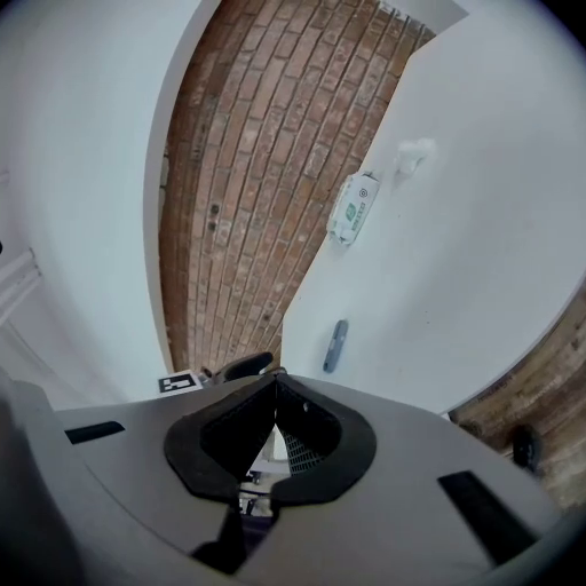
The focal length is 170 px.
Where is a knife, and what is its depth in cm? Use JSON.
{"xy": [335, 342], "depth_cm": 31.1}
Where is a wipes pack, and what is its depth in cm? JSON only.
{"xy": [355, 208], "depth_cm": 34.3}
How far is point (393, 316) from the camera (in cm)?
21.3
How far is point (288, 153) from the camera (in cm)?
47.6
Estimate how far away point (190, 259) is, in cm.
74.2
